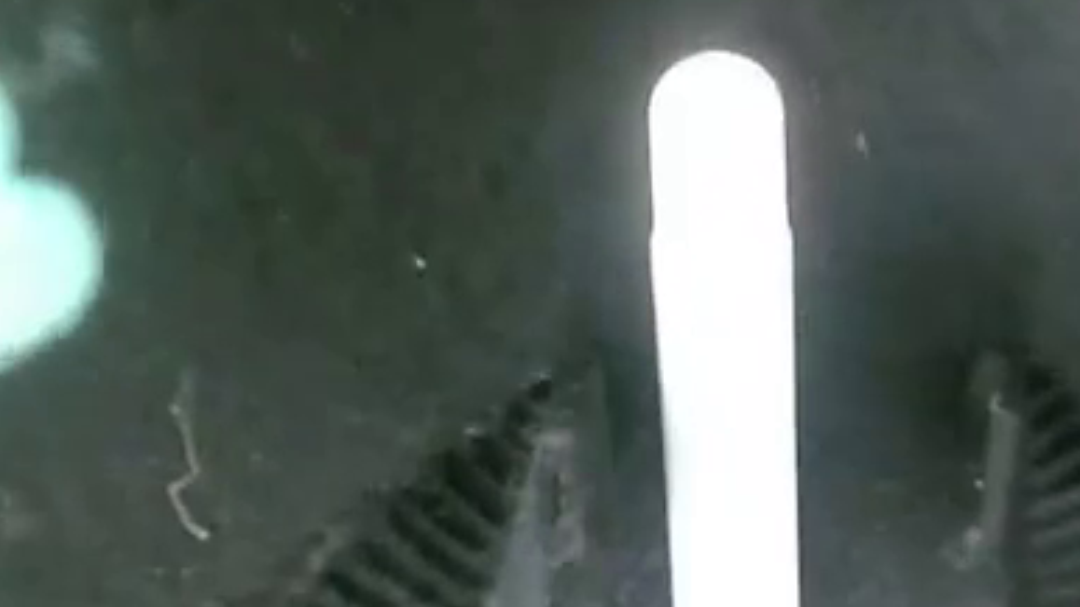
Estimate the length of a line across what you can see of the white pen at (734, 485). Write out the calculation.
True span ~ 1.3 cm
Endpoints: (666, 490), (795, 482)
Apparent span = sqrt((795 - 666)**2 + (490 - 482)**2) = 129 px
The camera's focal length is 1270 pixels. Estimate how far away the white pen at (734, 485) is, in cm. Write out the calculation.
Depth = focal length * true span / apparent span = 1270 * 1.3 / 129 = 12.8 cm
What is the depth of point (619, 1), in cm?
11.2
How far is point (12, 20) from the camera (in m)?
0.112
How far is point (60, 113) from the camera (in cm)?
11.5
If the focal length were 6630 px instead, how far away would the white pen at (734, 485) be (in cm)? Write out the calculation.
Depth = focal length * true span / apparent span = 6630 * 1.3 / 129 = 66.8 cm
